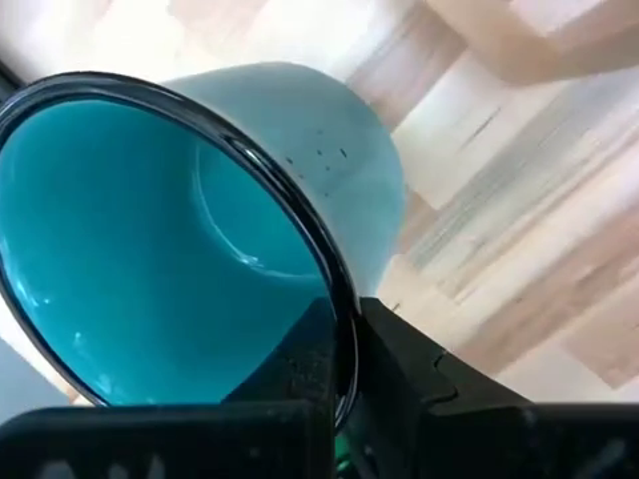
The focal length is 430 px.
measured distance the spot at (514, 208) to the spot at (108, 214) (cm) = 18
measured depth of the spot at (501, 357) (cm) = 23
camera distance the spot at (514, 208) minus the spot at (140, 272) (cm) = 6
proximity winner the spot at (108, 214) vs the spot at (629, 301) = spot at (108, 214)
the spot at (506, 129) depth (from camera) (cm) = 21
